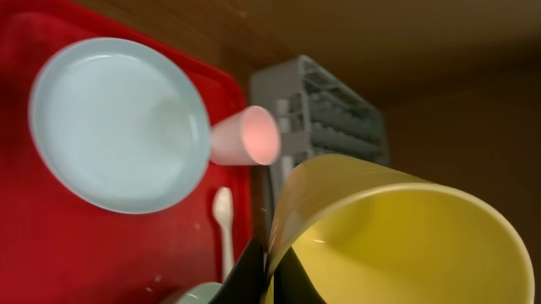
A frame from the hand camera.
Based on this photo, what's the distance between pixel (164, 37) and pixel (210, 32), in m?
roughly 0.093 metres
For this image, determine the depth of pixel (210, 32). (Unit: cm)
It's about 42.8 centimetres away.
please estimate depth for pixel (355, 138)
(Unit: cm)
Estimated at 70.1 centimetres.
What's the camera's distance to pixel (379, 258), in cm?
I'd say 13.7 centimetres.
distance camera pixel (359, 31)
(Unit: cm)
The depth is 58.3 centimetres.
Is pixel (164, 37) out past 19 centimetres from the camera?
yes
